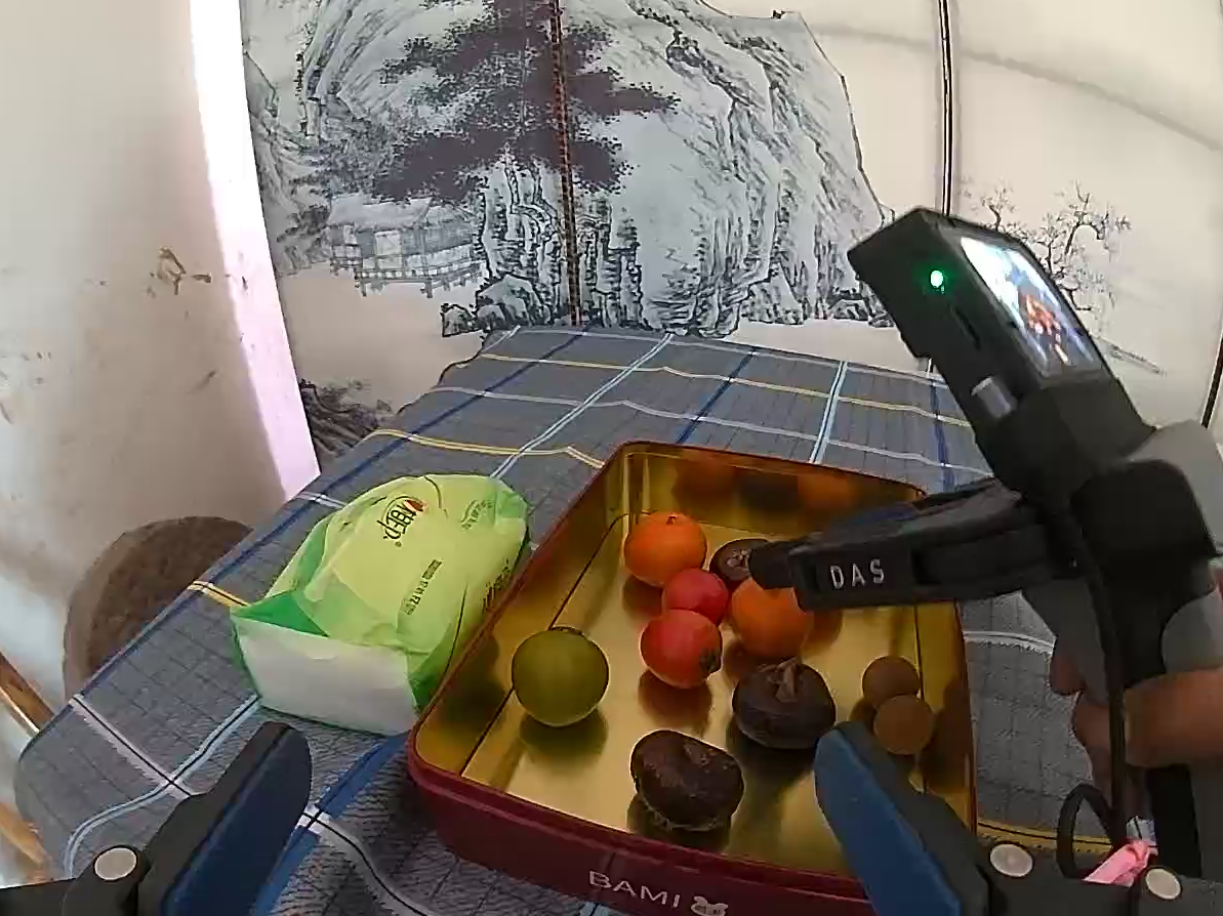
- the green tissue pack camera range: 0.233 meters.
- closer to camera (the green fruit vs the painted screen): The green fruit.
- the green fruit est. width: 0.038 meters.
